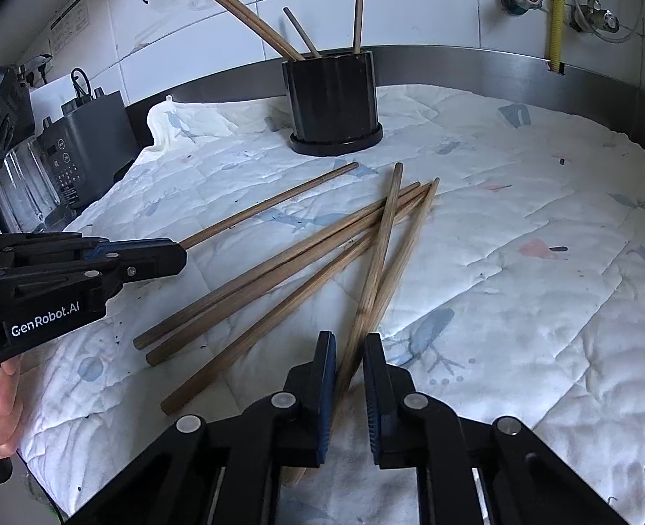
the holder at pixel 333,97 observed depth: 11.3 in.
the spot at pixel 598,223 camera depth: 6.6 in.
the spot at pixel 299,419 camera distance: 2.9 in.
